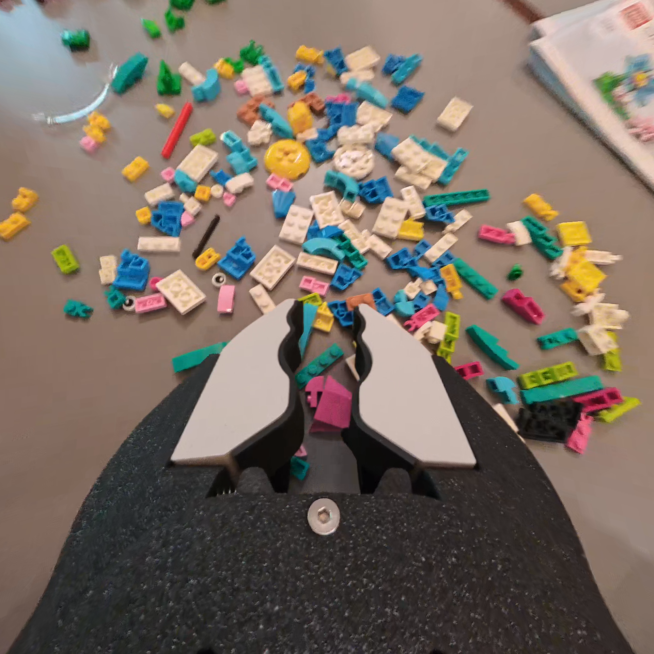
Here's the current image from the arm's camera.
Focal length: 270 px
Q: Quick one: depth of the instruction booklet located at <601, 88>? A rough figure will do. Say it as you would aloud.
A: eight inches
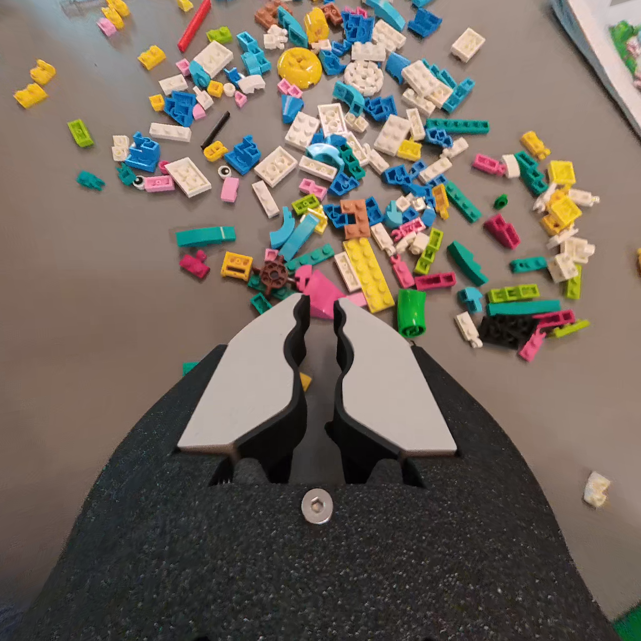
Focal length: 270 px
Q: Quick one: depth of the green cylinder located at <411, 313>? A rough figure will do. Say it as you would aloud.
A: six inches
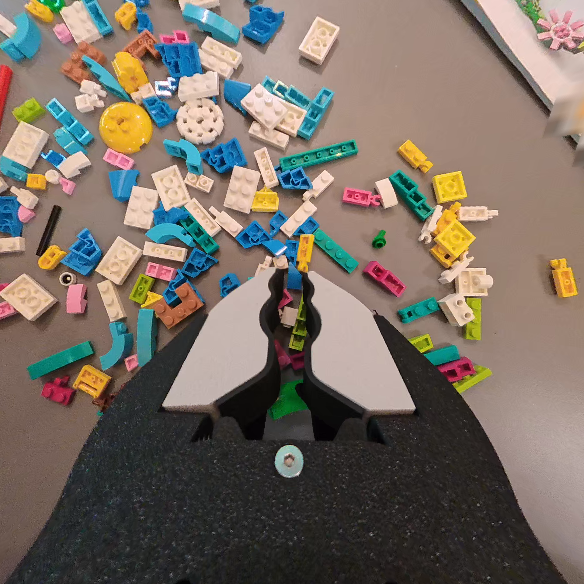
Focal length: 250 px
Q: Quick one: depth of the instruction booklet located at <521, 47>? A rough figure will do. Say it as you would aloud.
A: six inches
